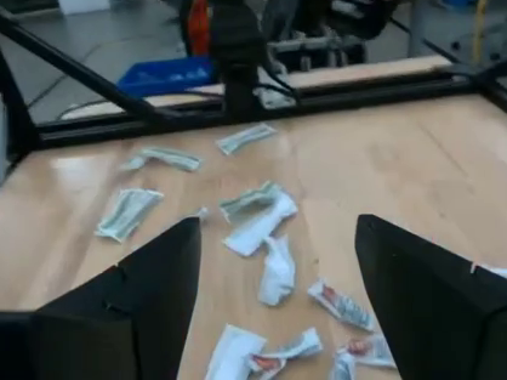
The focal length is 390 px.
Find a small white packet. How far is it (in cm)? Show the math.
Location: (347, 311)
Edges: (314, 284), (371, 330)
Size in the image = √((371 - 314)² + (330 - 284)²) = 73 px
Real size ≈ 5.7 cm
Distance = focal length · real size / size in the image = 390 · 5.7 / 73 = 30.5 cm
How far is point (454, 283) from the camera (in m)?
0.066
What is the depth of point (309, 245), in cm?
37.7
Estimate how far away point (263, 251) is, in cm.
37.9
